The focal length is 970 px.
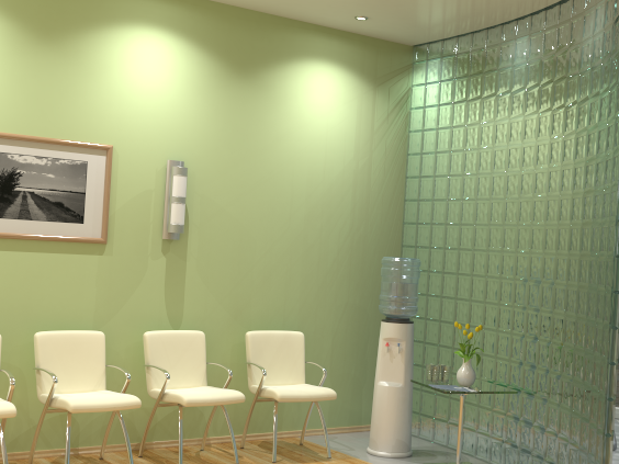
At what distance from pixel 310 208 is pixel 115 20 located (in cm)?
210

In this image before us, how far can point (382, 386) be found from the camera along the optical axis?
7.32 meters

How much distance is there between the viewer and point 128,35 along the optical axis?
707 cm

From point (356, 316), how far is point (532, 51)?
267 cm

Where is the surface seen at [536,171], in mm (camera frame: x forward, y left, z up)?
(6846, -1616, 431)

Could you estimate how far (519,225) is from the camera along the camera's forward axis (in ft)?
23.0

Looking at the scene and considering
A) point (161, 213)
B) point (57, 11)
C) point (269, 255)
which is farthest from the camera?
point (269, 255)

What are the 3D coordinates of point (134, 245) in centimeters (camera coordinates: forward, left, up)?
(713, 125, -10)

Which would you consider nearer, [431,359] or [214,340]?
[214,340]

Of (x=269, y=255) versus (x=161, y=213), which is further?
(x=269, y=255)

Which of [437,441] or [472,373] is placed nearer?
[472,373]

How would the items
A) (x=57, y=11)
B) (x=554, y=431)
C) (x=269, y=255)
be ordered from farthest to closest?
1. (x=269, y=255)
2. (x=57, y=11)
3. (x=554, y=431)

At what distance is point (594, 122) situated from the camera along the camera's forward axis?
6.00 metres

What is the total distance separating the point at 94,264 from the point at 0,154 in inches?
38.7

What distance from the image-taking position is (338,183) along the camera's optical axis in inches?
318

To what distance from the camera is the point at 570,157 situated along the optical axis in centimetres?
637

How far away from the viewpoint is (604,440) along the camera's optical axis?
5.30m

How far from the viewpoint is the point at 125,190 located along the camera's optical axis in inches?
279

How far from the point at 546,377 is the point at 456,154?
2159 millimetres

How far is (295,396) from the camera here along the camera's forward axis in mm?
6983

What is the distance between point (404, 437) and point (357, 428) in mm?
984

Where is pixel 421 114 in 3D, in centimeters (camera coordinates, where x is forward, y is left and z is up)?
(831, -97, 101)

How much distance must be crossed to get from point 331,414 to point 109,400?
235 cm
